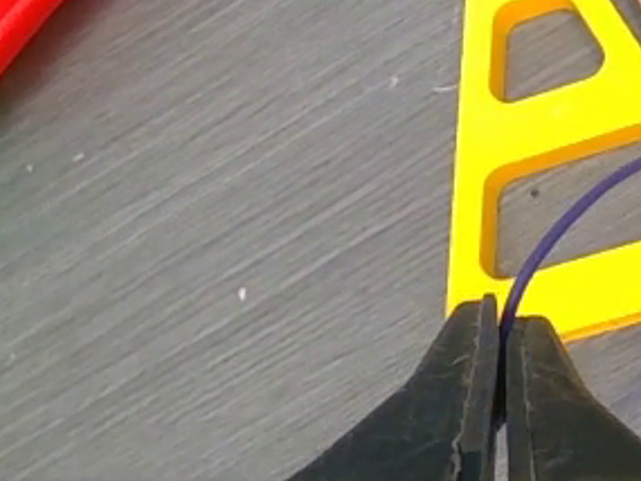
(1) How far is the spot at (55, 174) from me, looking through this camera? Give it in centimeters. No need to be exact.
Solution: 39 cm.
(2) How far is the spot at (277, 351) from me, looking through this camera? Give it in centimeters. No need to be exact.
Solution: 33 cm.
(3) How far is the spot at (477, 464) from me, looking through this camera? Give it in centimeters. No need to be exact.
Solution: 9 cm.
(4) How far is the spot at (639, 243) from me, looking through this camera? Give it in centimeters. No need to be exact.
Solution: 26 cm.
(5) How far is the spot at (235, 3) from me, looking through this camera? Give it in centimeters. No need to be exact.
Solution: 37 cm.
